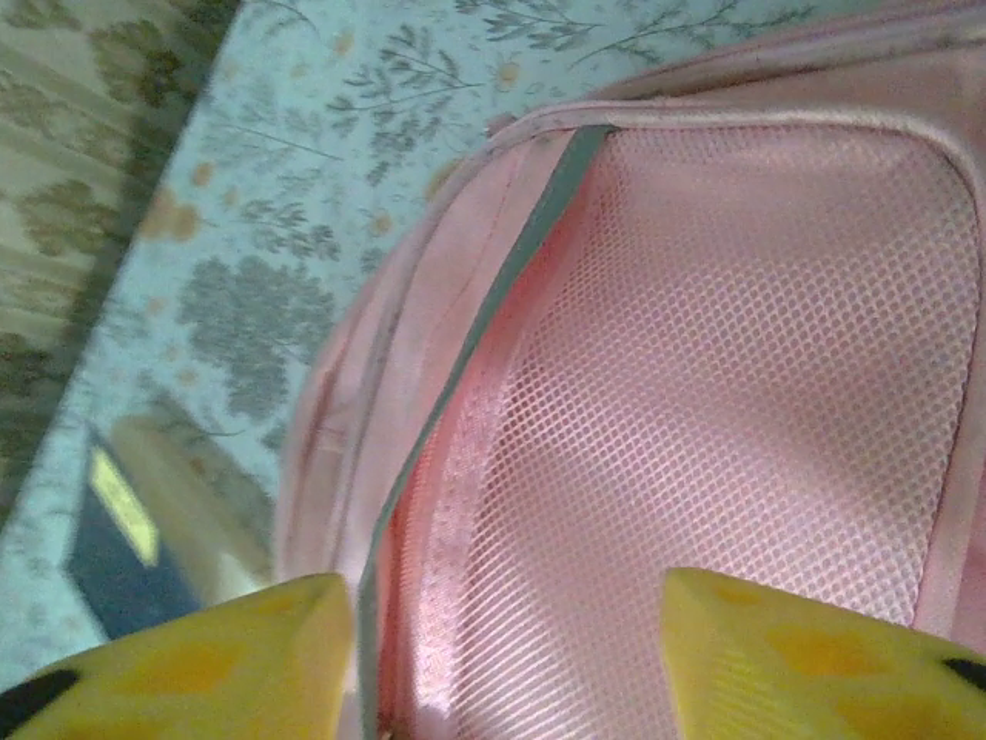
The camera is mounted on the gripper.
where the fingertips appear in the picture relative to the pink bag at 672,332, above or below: below
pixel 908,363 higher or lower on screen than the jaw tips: higher
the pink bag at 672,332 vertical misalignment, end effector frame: up 1.4 centimetres
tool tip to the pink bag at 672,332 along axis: 7.6 centimetres
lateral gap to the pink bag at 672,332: right 4.5 centimetres
